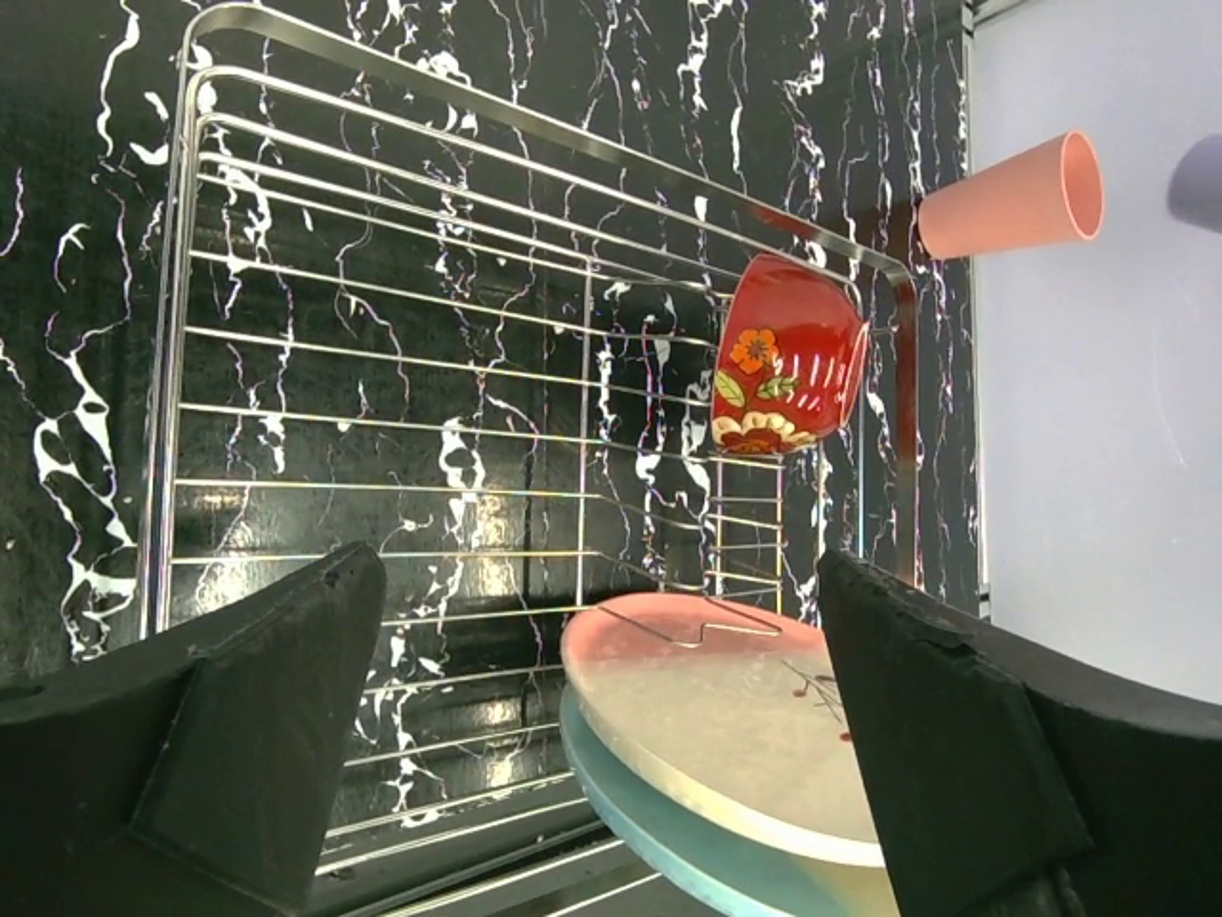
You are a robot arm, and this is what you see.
please estimate depth for the light-blue plate
Round it. Answer in a sentence.
From the viewpoint of this photo, the light-blue plate is 0.27 m away.
Could you tell me whether the cup @ (1037,199) would fit into a gap 0.2 m wide?
yep
Compare the depth of the cup @ (1037,199) and the dish rack. Which is farther? Answer in a sentence.
For the cup @ (1037,199) versus the dish rack, the deeper object is the cup.
